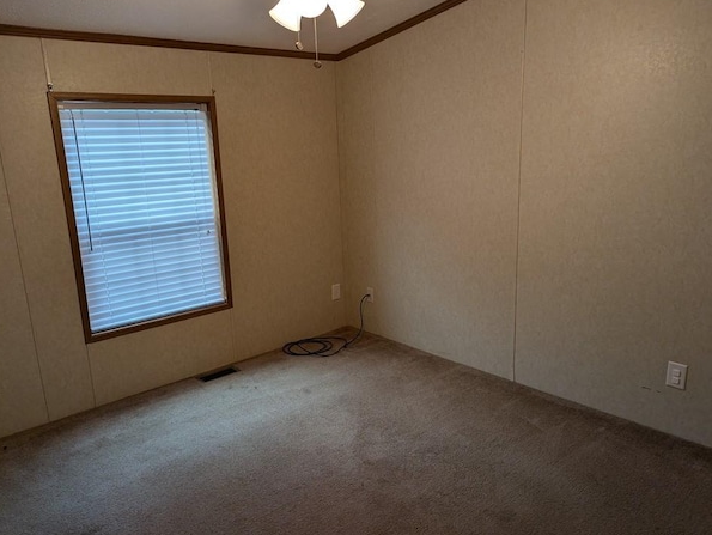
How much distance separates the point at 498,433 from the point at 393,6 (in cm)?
252

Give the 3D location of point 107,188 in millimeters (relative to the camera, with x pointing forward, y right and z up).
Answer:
(2861, -1530, 484)

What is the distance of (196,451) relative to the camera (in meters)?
2.41

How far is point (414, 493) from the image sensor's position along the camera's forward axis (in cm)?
205

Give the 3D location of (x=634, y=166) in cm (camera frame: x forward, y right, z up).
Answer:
(229, 134, 48)

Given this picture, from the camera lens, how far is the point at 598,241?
2466 millimetres

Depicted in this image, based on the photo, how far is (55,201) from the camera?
8.76ft

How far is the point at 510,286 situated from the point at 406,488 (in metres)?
1.41

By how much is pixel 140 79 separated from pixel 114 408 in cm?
206

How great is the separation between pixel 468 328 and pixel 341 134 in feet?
6.13

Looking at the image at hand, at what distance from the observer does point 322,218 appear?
390cm

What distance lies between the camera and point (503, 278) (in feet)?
9.66

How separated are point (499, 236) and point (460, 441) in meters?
1.24

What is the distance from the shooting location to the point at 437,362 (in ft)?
11.1

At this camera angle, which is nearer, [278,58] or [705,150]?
[705,150]

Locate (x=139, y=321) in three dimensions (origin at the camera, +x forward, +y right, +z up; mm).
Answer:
(3080, -1438, -358)

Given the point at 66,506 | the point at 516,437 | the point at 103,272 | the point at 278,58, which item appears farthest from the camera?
the point at 278,58

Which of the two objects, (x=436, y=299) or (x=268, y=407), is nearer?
(x=268, y=407)

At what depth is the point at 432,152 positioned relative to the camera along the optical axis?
320 cm

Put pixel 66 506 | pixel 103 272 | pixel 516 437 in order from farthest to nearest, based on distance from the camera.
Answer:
pixel 103 272 → pixel 516 437 → pixel 66 506

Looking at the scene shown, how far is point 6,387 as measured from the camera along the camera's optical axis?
8.58 feet

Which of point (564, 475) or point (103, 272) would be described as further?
point (103, 272)

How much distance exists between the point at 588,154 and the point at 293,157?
6.82ft
